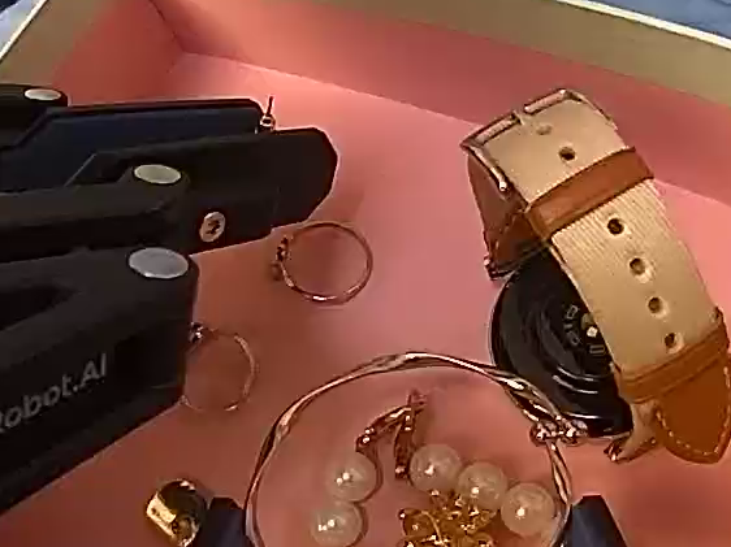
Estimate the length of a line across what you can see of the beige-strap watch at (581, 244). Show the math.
Physical size ~ 5.6 cm
Endpoints: (516, 112), (687, 458)
Apparent size = sqrt((687 - 516)**2 + (458 - 112)**2) = 386 px
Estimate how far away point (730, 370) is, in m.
0.11
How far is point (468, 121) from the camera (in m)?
0.18
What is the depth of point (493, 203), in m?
0.14
